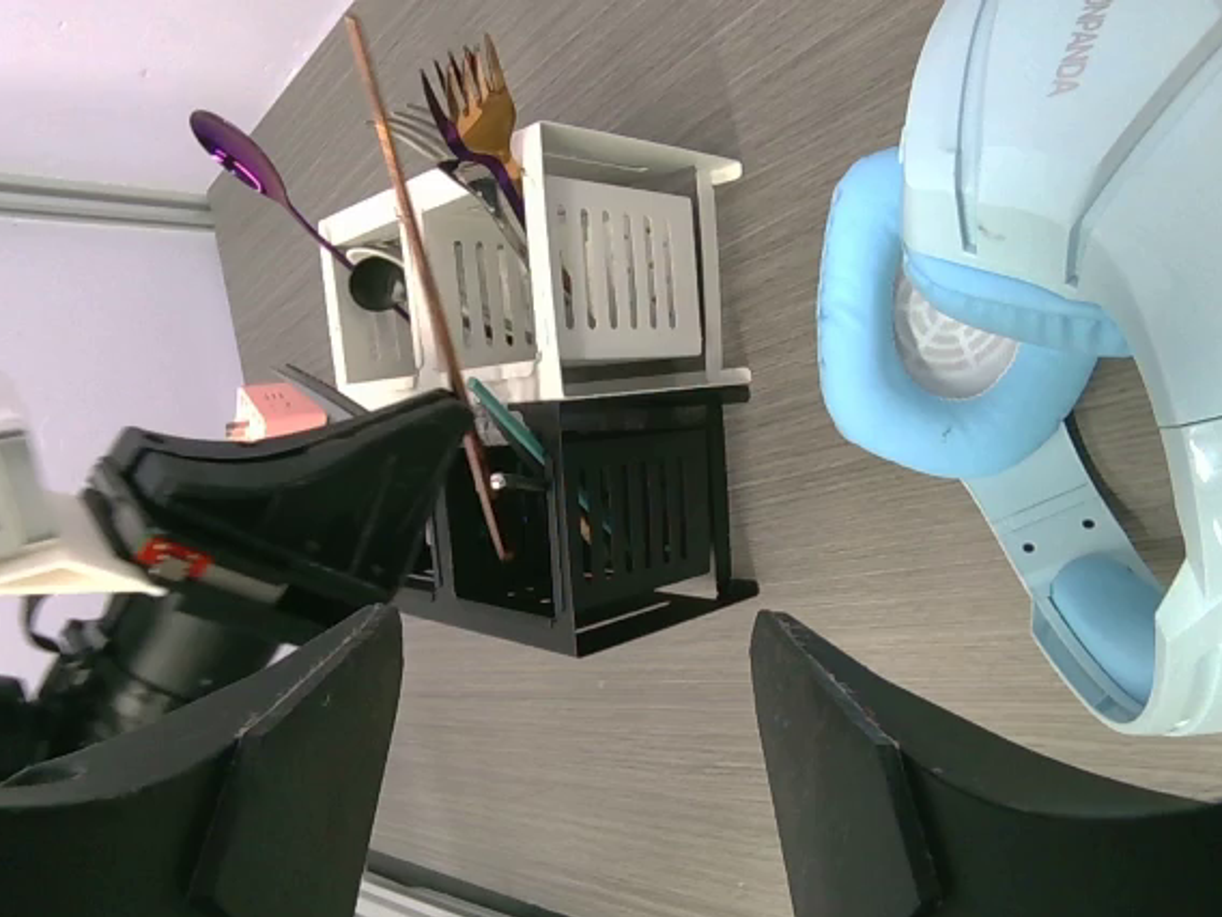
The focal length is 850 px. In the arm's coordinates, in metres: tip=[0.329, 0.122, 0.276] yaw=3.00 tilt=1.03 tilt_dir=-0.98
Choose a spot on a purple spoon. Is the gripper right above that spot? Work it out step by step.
Purple spoon: pixel (224, 140)
Going straight down, the gripper lands at: (1074, 488)
Gap right in the picture ≈ -0.341 m
Gap up in the picture ≈ 0.152 m
Picture right, in the arm's axes = (cos(yaw), sin(yaw)) = (cos(3.00), sin(3.00)) = (-0.990, 0.141)
Picture up, in the arm's axes = (-sin(yaw), cos(yaw)) = (-0.141, -0.990)
Move = gap right * picture right + gap up * picture up = -0.341 * (-0.990, 0.141) + 0.152 * (-0.141, -0.990) = (0.316, -0.199) m
New position = tip + move = (0.329, 0.122) + (0.316, -0.199) = (0.645, -0.077) m
Length of the move = sqrt(0.316^2 + (-0.199)^2) = 0.373 m
Lined up (within 0.02 m)? 0.373 >= 0.02, so no
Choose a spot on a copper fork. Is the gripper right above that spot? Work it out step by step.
Copper fork: pixel (478, 95)
Going straight down, the gripper lands at: (1074, 488)
Gap right in the picture ≈ -0.155 m
Gap up in the picture ≈ 0.138 m
Picture right, in the arm's axes = (cos(yaw), sin(yaw)) = (cos(3.00), sin(3.00)) = (-0.990, 0.141)
Picture up, in the arm's axes = (-sin(yaw), cos(yaw)) = (-0.141, -0.990)
Move = gap right * picture right + gap up * picture up = -0.155 * (-0.990, 0.141) + 0.138 * (-0.141, -0.990) = (0.134, -0.158) m
New position = tip + move = (0.329, 0.122) + (0.134, -0.158) = (0.463, -0.036) m
Length of the move = sqrt(0.134^2 + (-0.158)^2) = 0.207 m
Lined up (within 0.02 m)? 0.207 >= 0.02, so no
